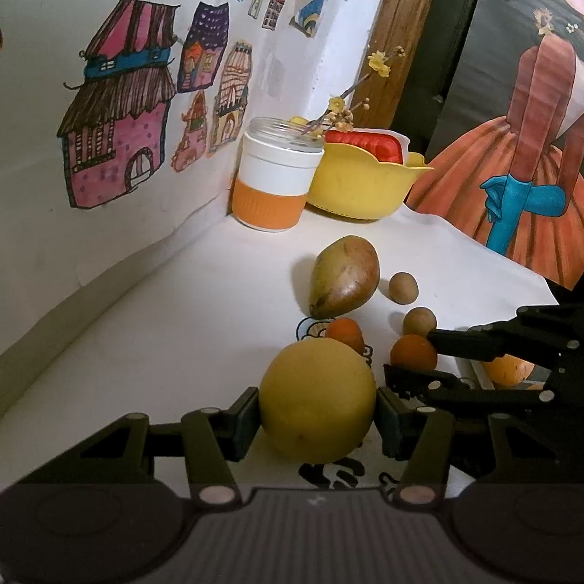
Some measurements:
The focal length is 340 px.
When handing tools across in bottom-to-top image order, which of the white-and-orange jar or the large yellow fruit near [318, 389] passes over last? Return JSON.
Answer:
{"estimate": "the white-and-orange jar"}
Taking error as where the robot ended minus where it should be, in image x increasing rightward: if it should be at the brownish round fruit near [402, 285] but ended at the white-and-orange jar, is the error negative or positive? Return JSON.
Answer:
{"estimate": "negative"}
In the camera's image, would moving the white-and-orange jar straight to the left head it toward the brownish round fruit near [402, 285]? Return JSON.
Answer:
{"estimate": "no"}
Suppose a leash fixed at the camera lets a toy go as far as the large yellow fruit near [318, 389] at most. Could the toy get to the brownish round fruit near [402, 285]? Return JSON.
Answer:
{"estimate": "no"}
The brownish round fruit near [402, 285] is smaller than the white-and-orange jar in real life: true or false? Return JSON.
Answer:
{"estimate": "true"}
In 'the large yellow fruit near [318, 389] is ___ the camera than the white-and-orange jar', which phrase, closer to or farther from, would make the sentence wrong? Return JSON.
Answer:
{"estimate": "farther from"}
